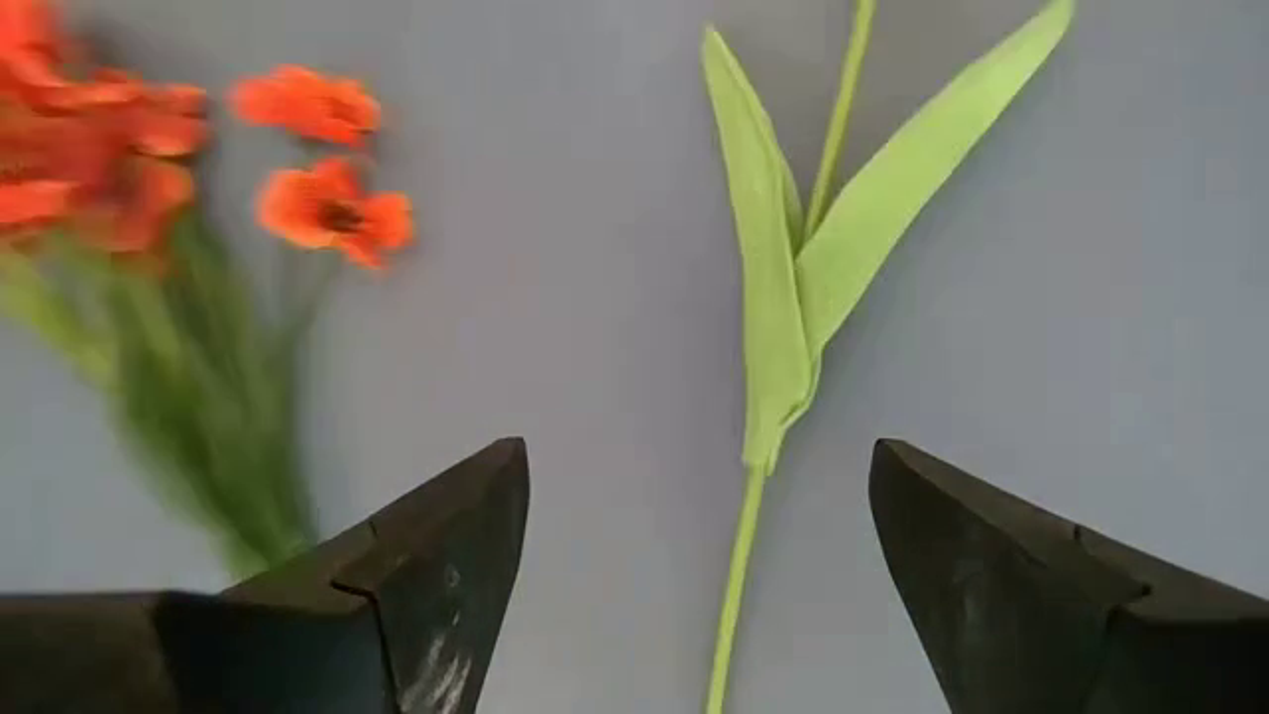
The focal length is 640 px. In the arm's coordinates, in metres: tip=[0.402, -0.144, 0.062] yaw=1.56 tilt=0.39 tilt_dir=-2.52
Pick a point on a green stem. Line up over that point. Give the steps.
Green stem: pixel (857, 48)
Spot straight below the gripper: (733, 424)
Offset right in the picture ≈ 0.029 m
Offset up in the picture ≈ 0.088 m
Picture right, in the arm's axes = (cos(yaw), sin(yaw)) = (cos(1.56), sin(1.56)) = (0.011, 1.000)
Picture up, in the arm's axes = (-sin(yaw), cos(yaw)) = (-1.000, 0.011)
Move = offset right × picture right + offset up × picture up = 0.029 × (0.011, 1.000) + 0.088 × (-1.000, 0.011) = (-0.088, 0.030) m
Target = tip + move = (0.402, -0.144) + (-0.088, 0.030) = (0.314, -0.114) m
Distance to move = √((-0.088)² + 0.030²) = 0.093 m
Lined up to begin with (within 0.02 m)? 0.093 ≥ 0.02, so no
